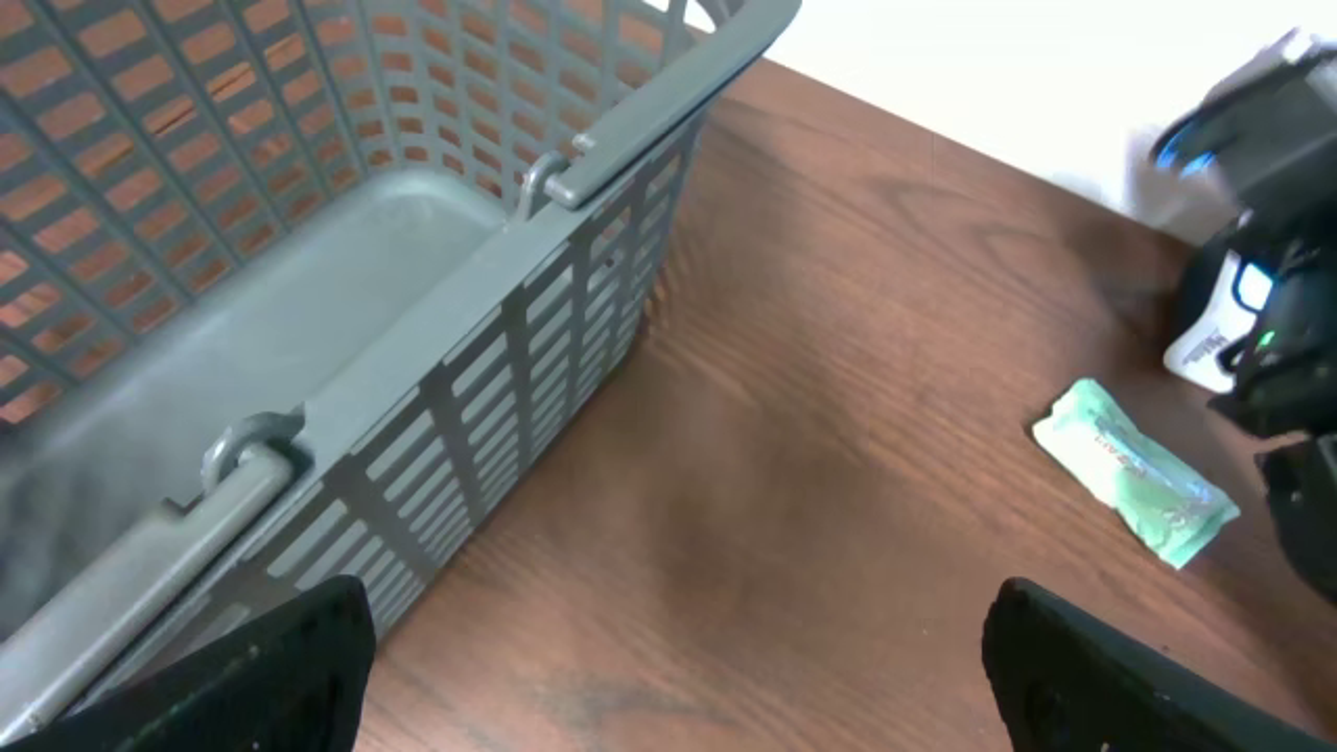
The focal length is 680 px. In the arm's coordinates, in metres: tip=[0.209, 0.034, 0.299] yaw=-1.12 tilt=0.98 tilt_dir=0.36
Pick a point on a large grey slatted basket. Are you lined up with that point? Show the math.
Large grey slatted basket: at (391, 347)
Going straight down, the gripper lands at: (597, 721)
Gap right in the image ≈ -0.063 m
Gap up in the image ≈ 0.068 m
Image right, in the arm's axes = (cos(yaw), sin(yaw)) = (cos(-1.12), sin(-1.12)) = (0.436, -0.900)
Image up, in the arm's axes = (-sin(yaw), cos(yaw)) = (0.900, 0.436)
Move = gap right × image right + gap up × image up = -0.063 × (0.436, -0.900) + 0.068 × (0.900, 0.436) = (0.034, 0.086) m
Target = tip + move = (0.209, 0.034) + (0.034, 0.086) = (0.243, 0.120) m
Distance to move = √(0.034² + 0.086²) = 0.092 m
Lined up (within 0.02 m)? 0.092 ≥ 0.02, so no
